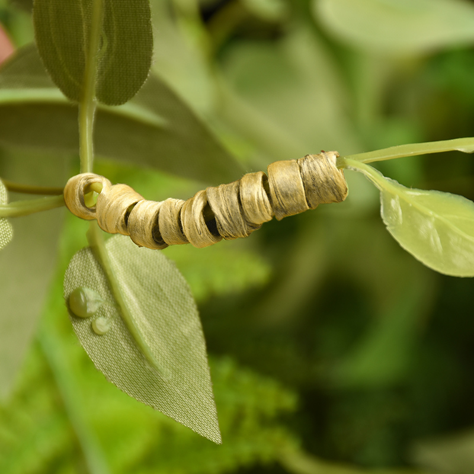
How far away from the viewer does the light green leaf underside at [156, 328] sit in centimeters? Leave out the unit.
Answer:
14
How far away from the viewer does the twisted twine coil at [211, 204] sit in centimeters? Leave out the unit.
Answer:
12
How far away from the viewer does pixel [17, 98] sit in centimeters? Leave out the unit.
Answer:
17
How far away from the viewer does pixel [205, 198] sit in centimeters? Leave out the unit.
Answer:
12
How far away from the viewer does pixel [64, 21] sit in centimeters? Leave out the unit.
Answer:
14
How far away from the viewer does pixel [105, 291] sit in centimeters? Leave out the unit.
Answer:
14
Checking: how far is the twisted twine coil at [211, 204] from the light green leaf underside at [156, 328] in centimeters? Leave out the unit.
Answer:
3
